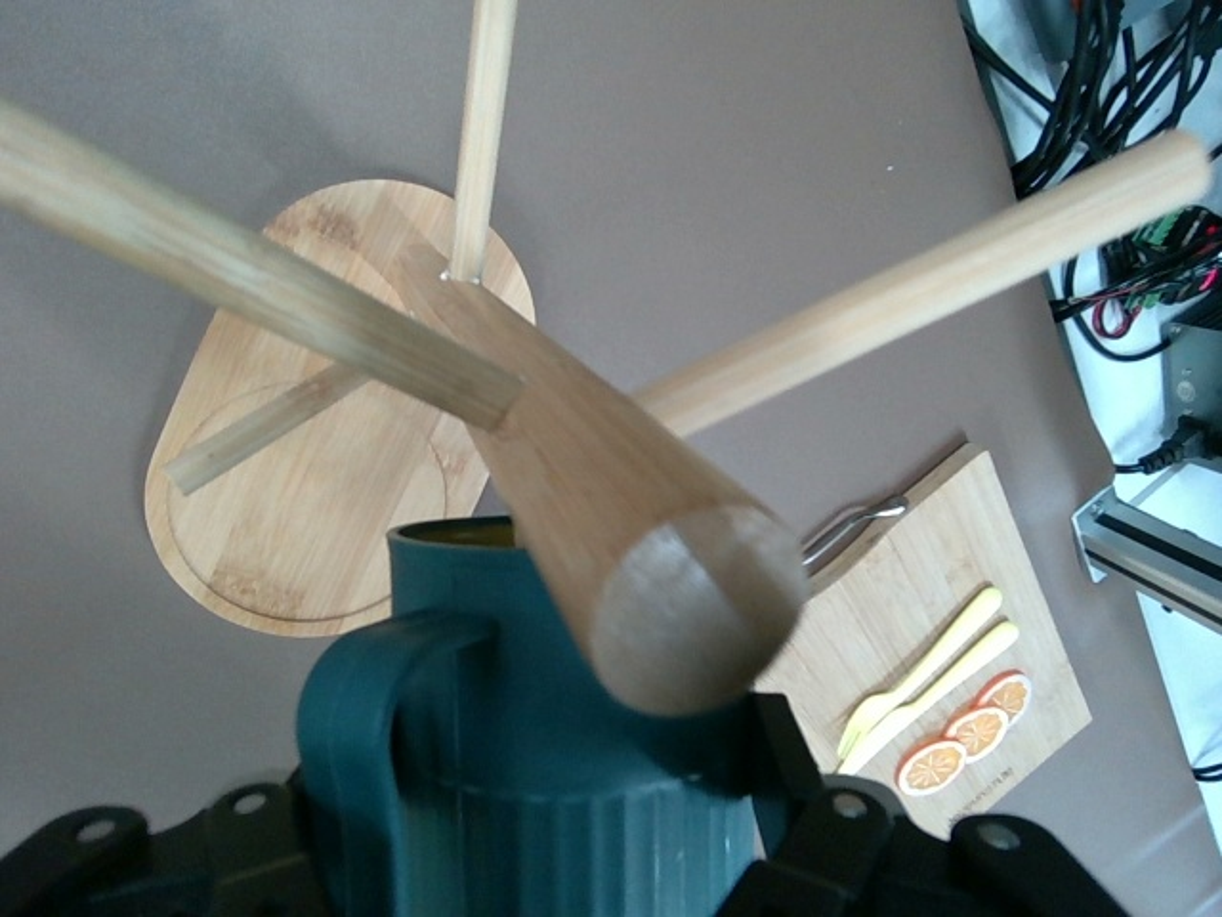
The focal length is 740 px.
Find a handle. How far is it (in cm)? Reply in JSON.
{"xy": [986, 602], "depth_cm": 50.8}
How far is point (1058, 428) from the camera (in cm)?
50.1
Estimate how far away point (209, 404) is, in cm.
30.8
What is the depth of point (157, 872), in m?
0.101
